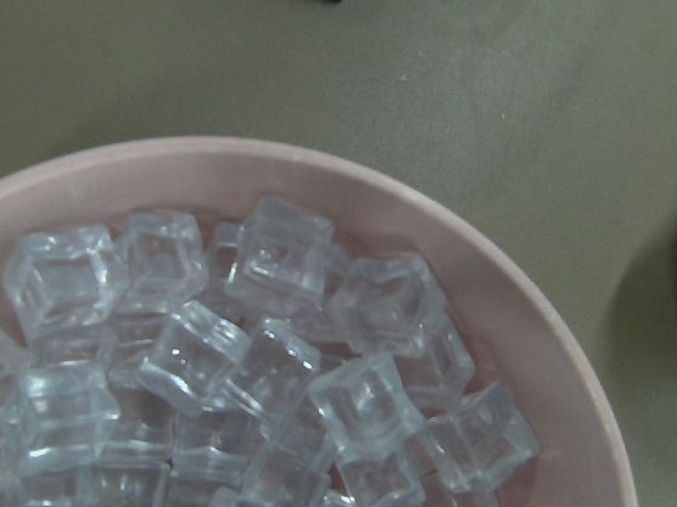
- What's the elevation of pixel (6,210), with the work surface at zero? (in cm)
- 9.5 centimetres.
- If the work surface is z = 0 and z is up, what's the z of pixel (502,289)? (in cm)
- 9.5 centimetres.
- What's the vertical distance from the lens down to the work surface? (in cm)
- 22.3 centimetres.
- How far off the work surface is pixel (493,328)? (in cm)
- 8.3 centimetres.
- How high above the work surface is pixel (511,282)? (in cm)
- 9.9 centimetres.
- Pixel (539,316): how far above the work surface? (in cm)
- 9.9 centimetres.
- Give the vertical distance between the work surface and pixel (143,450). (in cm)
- 5.5 centimetres.
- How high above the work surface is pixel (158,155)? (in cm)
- 10.0 centimetres.
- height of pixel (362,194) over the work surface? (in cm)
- 9.6 centimetres.
